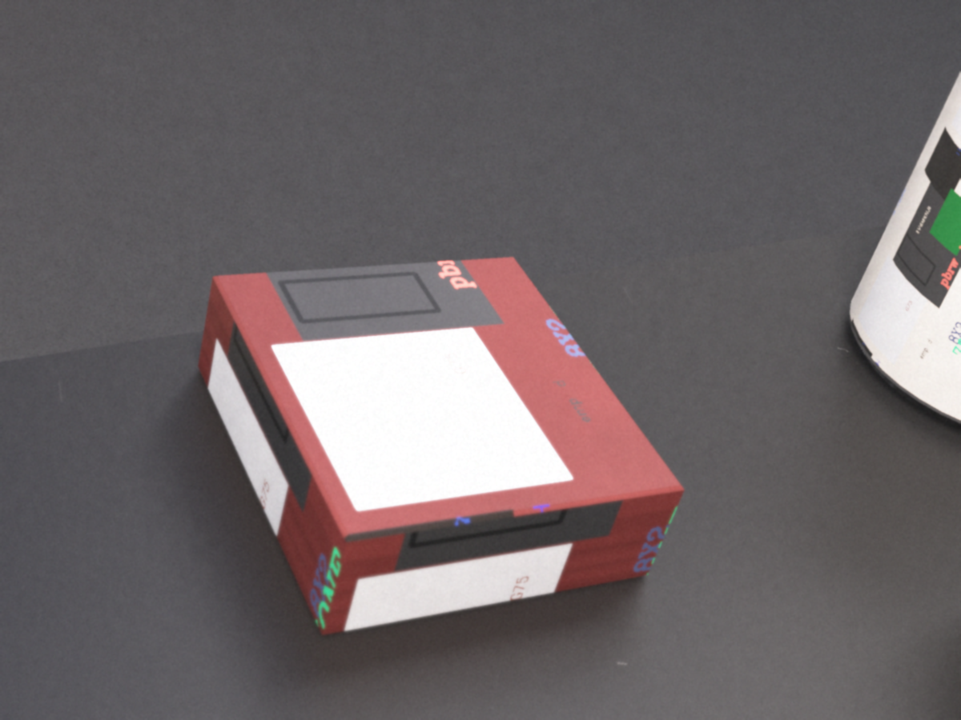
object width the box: 81 mm
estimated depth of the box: 304 mm
